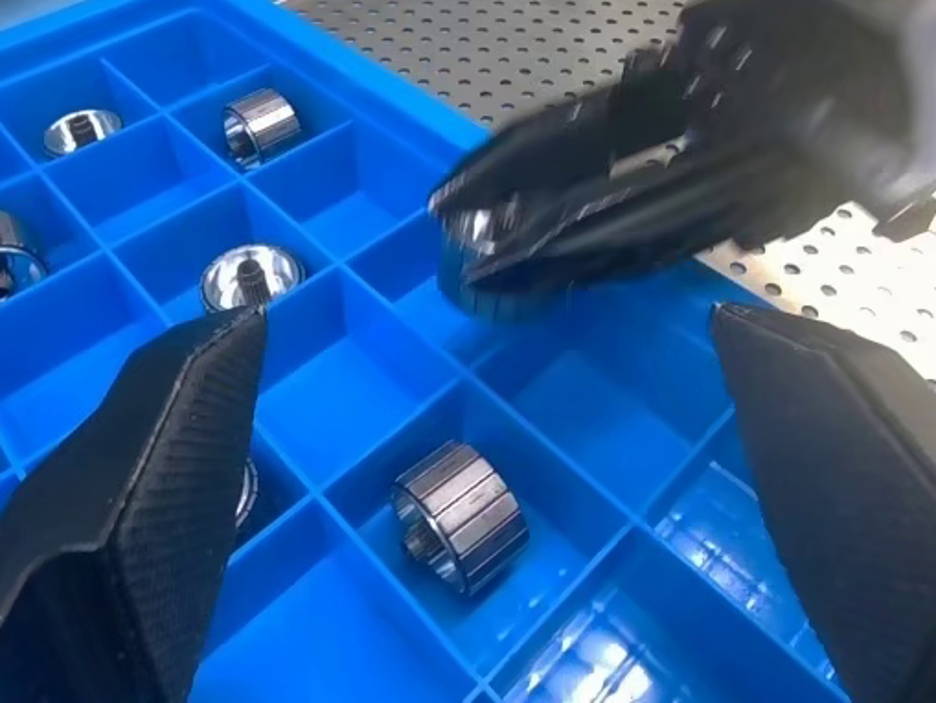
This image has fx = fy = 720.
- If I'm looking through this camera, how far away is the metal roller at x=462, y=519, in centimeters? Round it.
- 17 cm
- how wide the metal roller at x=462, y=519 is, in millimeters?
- 32 mm
